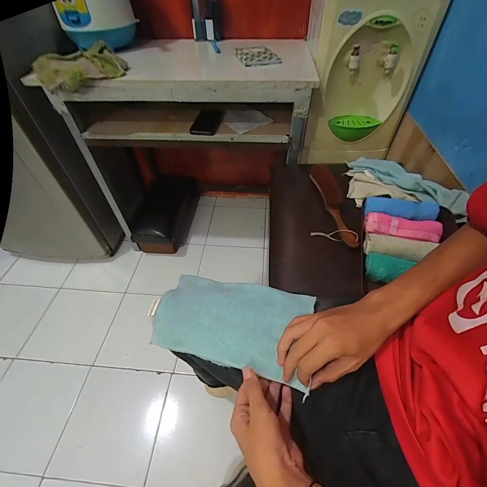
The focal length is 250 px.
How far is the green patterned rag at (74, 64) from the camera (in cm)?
71.4
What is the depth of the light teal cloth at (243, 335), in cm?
40.8
